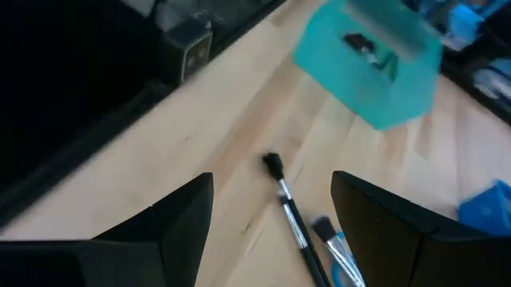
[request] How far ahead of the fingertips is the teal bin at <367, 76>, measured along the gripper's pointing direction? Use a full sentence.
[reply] The along-axis distance from the fingertips to the teal bin at <367, 76> works out to 22.7 cm.
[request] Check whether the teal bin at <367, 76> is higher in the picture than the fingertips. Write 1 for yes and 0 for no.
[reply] 1.
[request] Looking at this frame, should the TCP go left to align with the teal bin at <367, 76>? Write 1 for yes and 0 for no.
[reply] 0
